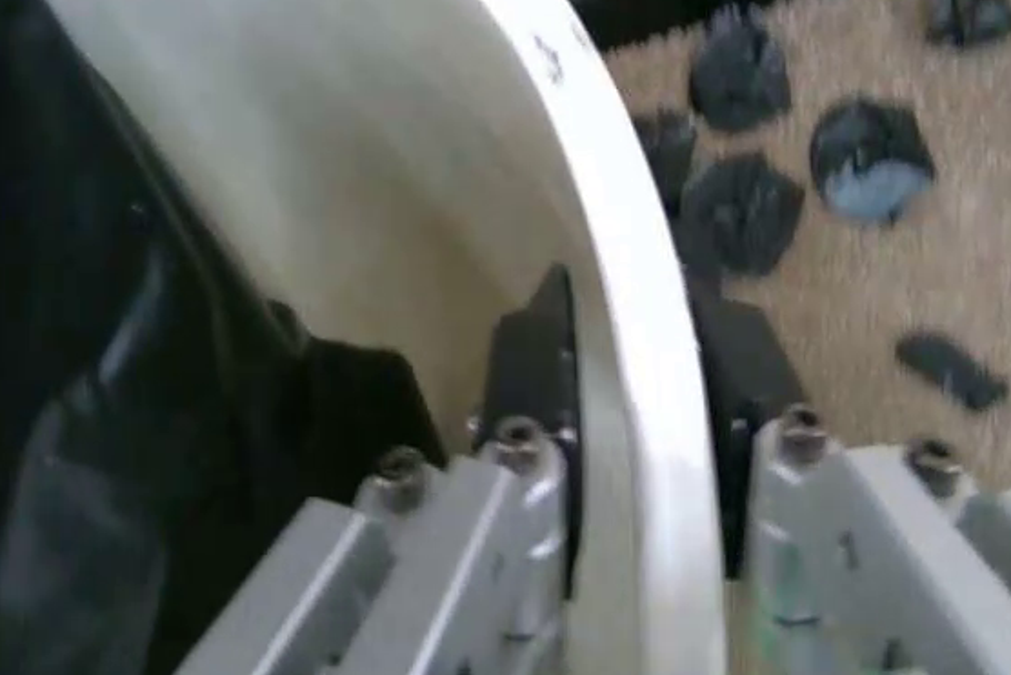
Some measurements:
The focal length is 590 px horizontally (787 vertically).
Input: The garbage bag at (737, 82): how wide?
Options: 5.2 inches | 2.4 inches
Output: 2.4 inches
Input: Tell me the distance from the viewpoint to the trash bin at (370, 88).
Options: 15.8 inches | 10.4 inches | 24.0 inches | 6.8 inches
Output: 6.8 inches
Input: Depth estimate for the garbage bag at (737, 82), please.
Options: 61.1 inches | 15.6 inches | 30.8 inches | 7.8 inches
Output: 15.6 inches
